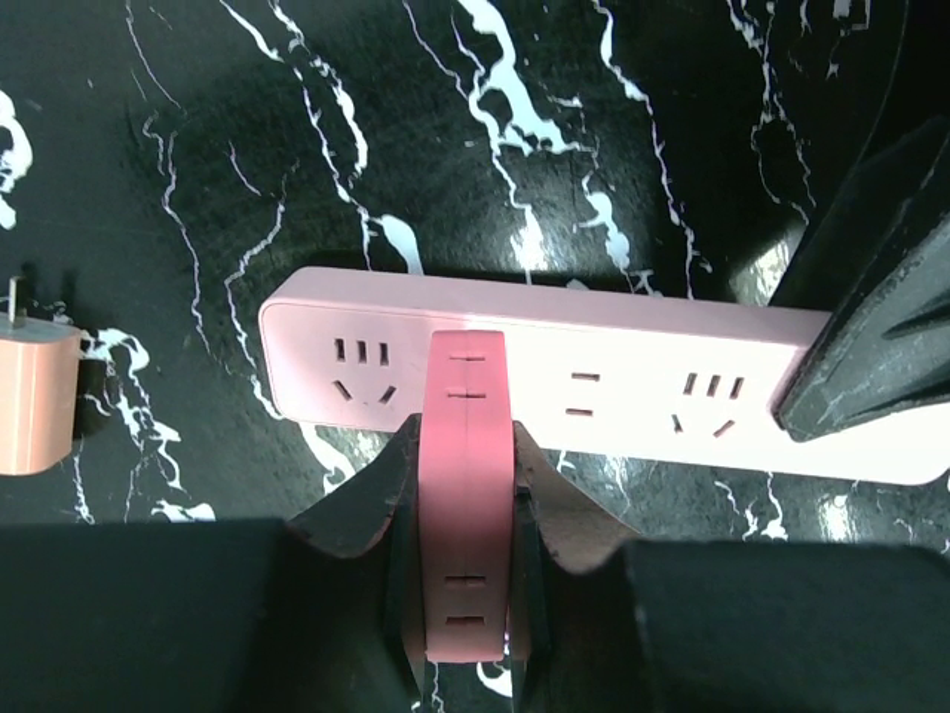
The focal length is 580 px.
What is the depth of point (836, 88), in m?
0.20
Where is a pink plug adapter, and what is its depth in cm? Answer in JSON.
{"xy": [37, 349], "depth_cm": 16.6}
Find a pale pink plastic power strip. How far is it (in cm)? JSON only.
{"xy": [466, 438], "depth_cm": 10.3}
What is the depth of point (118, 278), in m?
0.19
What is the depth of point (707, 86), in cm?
19.6
